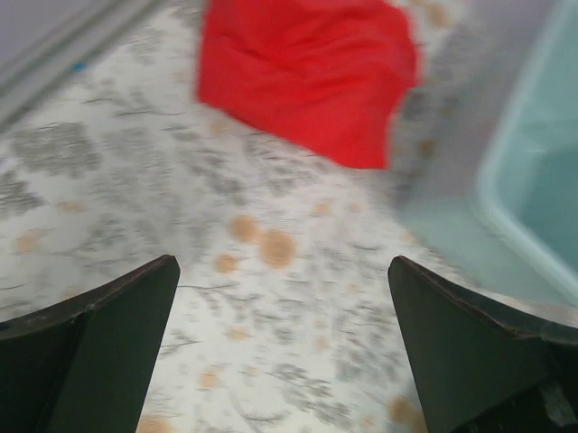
The scene depth at the spot at (76,331) is 3 in.
The z-distance from the camera to the spot at (207,236) is 13 in.
In camera coordinates, the spot at (376,247) has a depth of 16 in.
Of the spot at (546,50) and the spot at (85,334), the more remote from the camera is the spot at (546,50).
The spot at (310,216) appears at a camera distance of 15 in.
The spot at (149,164) has a depth from the camera of 13 in.
The Euclidean distance from the spot at (376,247) to the spot at (85,334) measures 14 in.
